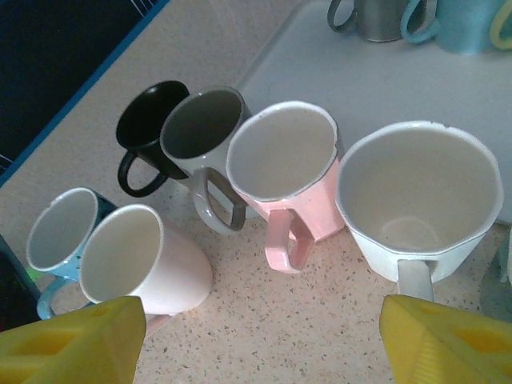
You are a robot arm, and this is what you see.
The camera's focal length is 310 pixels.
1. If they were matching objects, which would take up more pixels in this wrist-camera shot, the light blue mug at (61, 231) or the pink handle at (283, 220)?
the pink handle
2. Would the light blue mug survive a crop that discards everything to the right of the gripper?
yes
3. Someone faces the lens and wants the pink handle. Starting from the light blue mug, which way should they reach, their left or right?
left
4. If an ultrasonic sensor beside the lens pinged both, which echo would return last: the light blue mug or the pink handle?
the light blue mug
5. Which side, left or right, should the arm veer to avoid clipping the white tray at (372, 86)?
left
